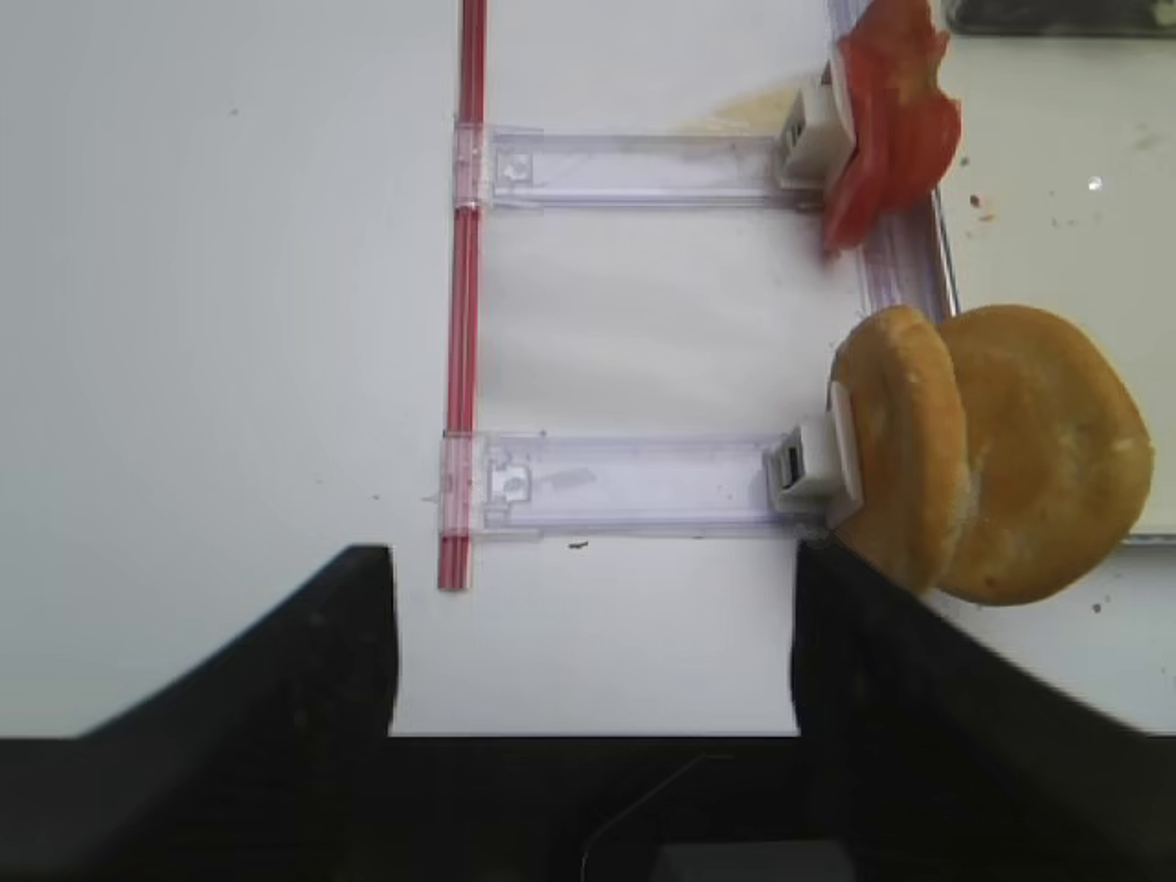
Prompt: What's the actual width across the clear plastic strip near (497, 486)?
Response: 36 mm

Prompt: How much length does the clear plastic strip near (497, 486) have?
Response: 119 mm

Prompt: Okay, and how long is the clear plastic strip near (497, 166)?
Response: 131 mm

